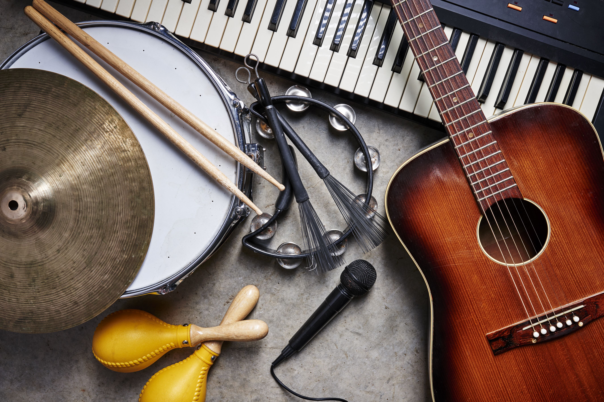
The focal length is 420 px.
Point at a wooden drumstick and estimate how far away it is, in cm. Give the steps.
Pixel: (138, 105)
Edges: (26, 7), (261, 212)
Apparent span = sqrt((261 - 26)^2 + (212 - 7)^2) = 312 px
Physical span: about 40.1 cm
Distance from the camera = focal length * physical span / apparent span = 420 * 40.1 / 312 = 54.0 cm
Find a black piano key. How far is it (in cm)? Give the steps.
Pixel: (508, 79)
Edges: (498, 108), (519, 50)
Apparent span = sqrt((519 - 498)^2 + (108 - 50)^2) = 62 px
Physical span: about 8.6 cm
Distance from the camera = focal length * physical span / apparent span = 420 * 8.6 / 62 = 58.3 cm
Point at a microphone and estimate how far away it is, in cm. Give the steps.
Pixel: (332, 305)
Edges: (274, 366), (371, 264)
Apparent span = sqrt((371 - 274)^2 + (366 - 264)^2) = 141 px
Physical span: about 20.5 cm
Distance from the camera = focal length * physical span / apparent span = 420 * 20.5 / 141 = 61.1 cm
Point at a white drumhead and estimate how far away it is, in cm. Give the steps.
Pixel: (166, 164)
Edges: (112, 26), (204, 249)
Apparent span = sqrt((204 - 112)^2 + (249 - 26)^2) = 241 px
Physical span: about 31.7 cm
Distance from the camera = focal length * physical span / apparent span = 420 * 31.7 / 241 = 55.2 cm
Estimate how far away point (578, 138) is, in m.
0.545
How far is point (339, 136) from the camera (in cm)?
66.4
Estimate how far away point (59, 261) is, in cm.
48.7
